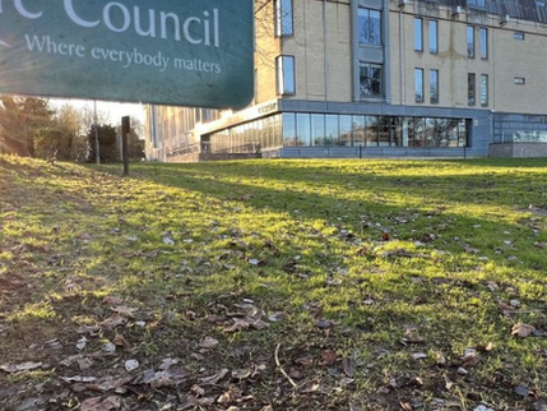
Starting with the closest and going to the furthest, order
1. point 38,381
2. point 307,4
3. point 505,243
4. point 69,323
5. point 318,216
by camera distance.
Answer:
point 38,381 → point 69,323 → point 505,243 → point 318,216 → point 307,4

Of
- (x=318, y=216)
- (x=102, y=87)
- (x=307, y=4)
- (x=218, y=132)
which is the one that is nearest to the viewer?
(x=102, y=87)

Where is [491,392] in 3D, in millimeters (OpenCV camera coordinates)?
(1261, 1060, 2772)

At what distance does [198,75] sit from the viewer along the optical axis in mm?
1649

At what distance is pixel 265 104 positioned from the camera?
30316mm

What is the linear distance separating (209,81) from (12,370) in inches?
97.9

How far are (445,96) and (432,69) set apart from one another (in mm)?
2130

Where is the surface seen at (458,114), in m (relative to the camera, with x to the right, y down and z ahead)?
(13.48, -6.60, 33.69)

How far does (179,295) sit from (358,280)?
1.59 m

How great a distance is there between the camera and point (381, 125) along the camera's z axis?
3175cm

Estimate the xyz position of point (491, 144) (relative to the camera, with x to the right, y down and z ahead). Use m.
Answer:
(16.52, -4.56, 34.89)

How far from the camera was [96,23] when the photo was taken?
4.84ft

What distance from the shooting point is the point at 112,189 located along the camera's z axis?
1051 cm

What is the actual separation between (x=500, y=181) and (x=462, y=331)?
29.4ft

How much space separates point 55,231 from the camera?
657 centimetres

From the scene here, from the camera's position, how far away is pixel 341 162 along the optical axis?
17331mm

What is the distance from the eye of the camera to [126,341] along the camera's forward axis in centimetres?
360

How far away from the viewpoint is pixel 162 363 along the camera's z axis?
3323 millimetres

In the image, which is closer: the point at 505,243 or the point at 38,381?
the point at 38,381

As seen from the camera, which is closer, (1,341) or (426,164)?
(1,341)

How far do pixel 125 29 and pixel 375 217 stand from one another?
644 centimetres

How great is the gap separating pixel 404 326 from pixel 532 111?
128 ft

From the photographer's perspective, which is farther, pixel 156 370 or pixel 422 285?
pixel 422 285
